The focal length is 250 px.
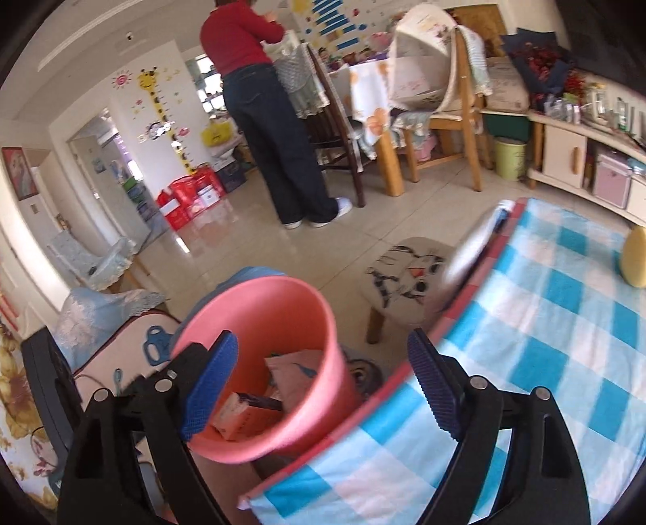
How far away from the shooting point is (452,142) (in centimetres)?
149.4

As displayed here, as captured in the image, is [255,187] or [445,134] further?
[255,187]

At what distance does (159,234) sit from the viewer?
278.6 centimetres

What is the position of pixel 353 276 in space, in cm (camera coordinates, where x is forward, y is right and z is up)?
(102.5, 11.9, -3.5)

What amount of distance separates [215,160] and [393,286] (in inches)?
115.79

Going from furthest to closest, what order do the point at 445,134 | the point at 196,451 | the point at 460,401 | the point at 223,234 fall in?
the point at 223,234 → the point at 445,134 → the point at 196,451 → the point at 460,401

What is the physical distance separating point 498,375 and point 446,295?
13.1 centimetres

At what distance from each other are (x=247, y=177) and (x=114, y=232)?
1.835 meters

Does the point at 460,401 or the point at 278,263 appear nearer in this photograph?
the point at 460,401

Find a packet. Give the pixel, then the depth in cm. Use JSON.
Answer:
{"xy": [290, 371], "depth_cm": 33.0}

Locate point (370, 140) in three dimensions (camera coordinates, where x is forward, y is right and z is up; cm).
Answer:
(114.5, 23.3, 65.1)

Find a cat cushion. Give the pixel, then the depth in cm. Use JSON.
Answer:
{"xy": [407, 274], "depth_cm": 55.7}

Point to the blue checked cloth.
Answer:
(565, 323)

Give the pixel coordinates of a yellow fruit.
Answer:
(636,258)

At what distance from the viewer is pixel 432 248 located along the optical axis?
23.36 inches

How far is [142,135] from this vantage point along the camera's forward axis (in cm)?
204.5

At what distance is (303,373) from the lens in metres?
0.330

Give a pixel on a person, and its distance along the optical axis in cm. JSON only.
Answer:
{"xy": [266, 113], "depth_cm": 94.7}

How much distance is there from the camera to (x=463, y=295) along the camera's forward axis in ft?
0.825

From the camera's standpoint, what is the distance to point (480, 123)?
1053 millimetres

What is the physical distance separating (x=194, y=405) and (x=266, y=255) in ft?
4.464

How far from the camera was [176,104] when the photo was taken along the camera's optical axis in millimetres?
2135
